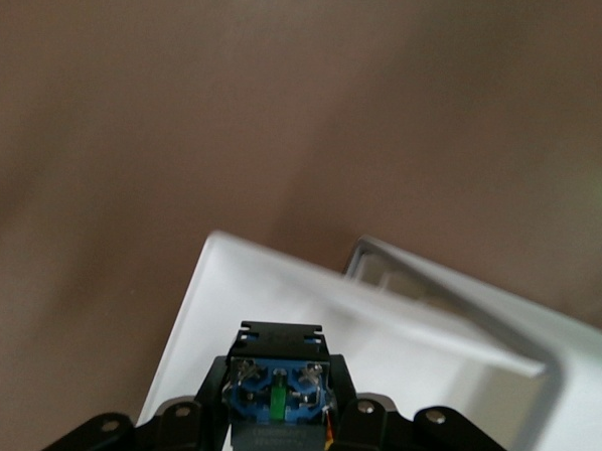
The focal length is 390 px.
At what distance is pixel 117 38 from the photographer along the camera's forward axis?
0.360 meters

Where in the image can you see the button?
[278, 394]

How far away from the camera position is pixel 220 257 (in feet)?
0.626

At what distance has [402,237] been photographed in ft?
1.506

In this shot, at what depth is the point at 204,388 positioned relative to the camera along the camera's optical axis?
0.131 meters

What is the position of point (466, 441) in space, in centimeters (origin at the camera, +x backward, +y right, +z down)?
(-9.7, 4.2, 5.5)

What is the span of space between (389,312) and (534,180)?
40.4 cm

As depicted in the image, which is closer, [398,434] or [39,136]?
[398,434]

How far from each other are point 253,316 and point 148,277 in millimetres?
246

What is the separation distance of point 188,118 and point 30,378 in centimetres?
31.8

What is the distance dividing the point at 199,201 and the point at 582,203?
48.1cm

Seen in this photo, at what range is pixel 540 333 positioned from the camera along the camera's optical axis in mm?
218

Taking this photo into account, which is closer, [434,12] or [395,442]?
[395,442]

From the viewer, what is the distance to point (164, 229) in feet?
1.325

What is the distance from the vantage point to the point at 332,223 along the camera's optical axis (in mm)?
439

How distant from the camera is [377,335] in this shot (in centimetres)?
22.4

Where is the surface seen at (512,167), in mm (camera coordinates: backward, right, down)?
(-468, 257, -70)

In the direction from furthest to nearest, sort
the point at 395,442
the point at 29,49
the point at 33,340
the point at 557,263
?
1. the point at 557,263
2. the point at 33,340
3. the point at 29,49
4. the point at 395,442
